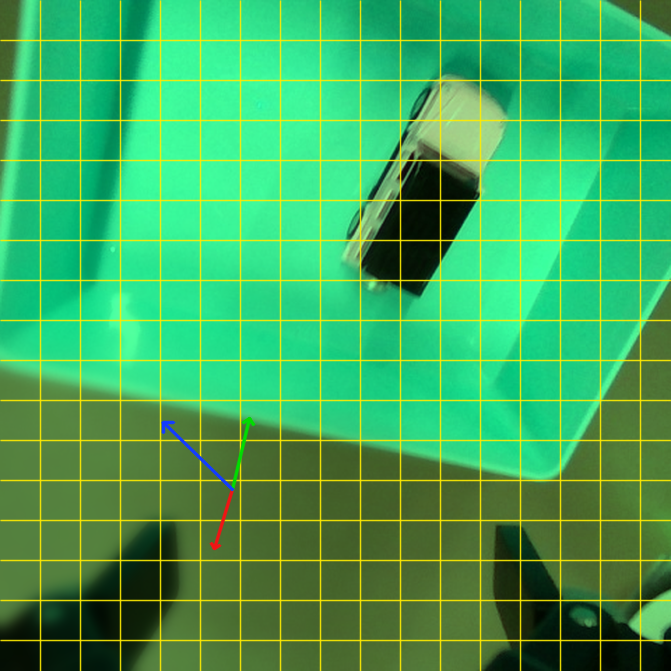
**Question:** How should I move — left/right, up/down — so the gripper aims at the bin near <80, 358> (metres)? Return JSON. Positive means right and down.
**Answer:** {"right_m": -0.138, "down_m": -0.036}

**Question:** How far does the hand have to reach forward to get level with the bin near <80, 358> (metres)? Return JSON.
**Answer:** {"estimate_m": 0.114}

